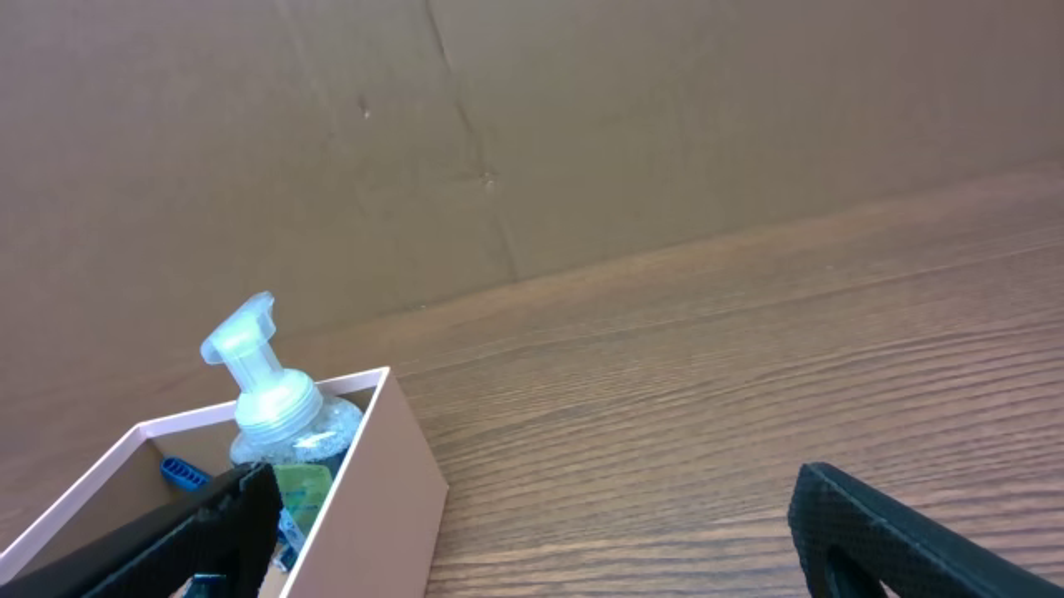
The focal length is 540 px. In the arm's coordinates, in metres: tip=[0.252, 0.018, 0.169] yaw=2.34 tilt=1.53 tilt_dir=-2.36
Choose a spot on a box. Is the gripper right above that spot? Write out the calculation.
Box: pixel (374, 482)
Going straight down, the gripper lands: below the picture
Error right in the picture ≈ -0.115 m
Error up in the picture ≈ 0.133 m
Picture right, in the arm's axes = (cos(yaw), sin(yaw)) = (cos(2.34), sin(2.34)) = (-0.696, 0.718)
Picture up, in the arm's axes = (-sin(yaw), cos(yaw)) = (-0.718, -0.696)
Move = error right * picture right + error up * picture up = -0.115 * (-0.696, 0.718) + 0.133 * (-0.718, -0.696) = (-0.015, -0.175) m
New position = tip + move = (0.252, 0.018) + (-0.015, -0.175) = (0.237, -0.157) m
Distance to move = sqrt((-0.015)^2 + (-0.175)^2) = 0.176 m
Lined up (within 0.02 m)? 0.176 >= 0.02, so no
